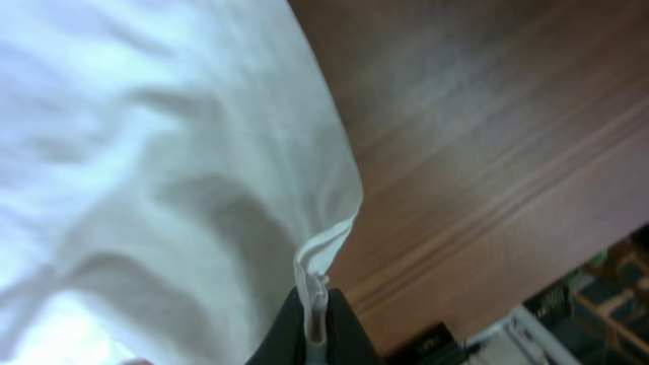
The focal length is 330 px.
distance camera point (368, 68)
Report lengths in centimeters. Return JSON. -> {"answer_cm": 16.5}
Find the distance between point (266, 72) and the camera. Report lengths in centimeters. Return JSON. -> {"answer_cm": 14.8}
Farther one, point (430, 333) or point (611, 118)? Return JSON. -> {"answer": "point (430, 333)"}
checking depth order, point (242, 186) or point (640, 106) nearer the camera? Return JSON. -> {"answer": "point (242, 186)"}
